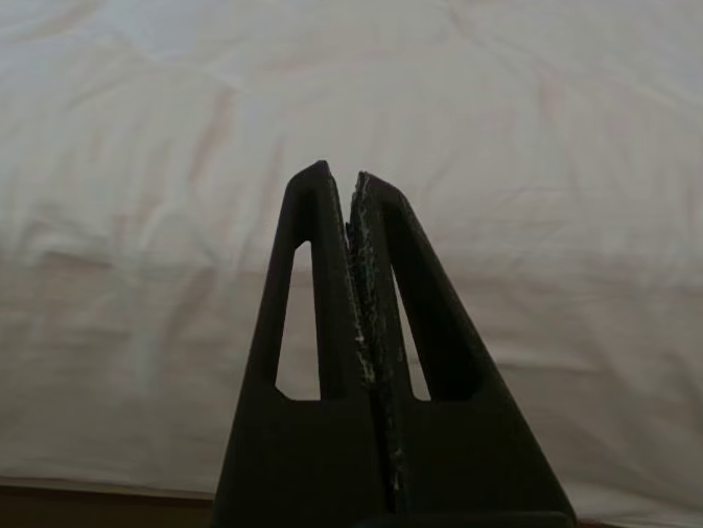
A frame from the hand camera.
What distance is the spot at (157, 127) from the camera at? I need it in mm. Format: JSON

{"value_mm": 409}

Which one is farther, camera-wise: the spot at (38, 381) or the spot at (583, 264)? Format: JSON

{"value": "spot at (38, 381)"}

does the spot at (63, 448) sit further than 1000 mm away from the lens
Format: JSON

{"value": false}

